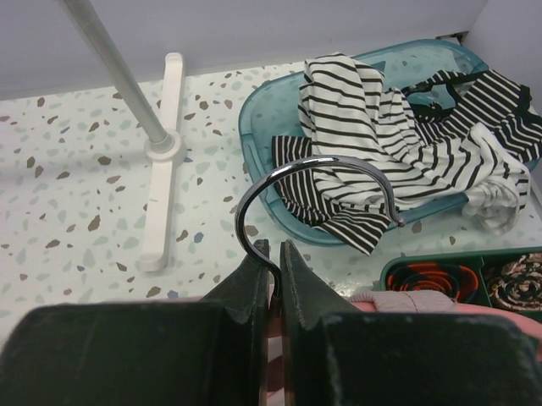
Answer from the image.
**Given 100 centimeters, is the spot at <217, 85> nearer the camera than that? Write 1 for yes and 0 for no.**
1

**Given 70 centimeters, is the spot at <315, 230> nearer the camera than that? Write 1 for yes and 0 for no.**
1

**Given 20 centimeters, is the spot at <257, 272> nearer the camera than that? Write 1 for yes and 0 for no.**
1

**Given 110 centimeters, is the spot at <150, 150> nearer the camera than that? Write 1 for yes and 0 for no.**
1

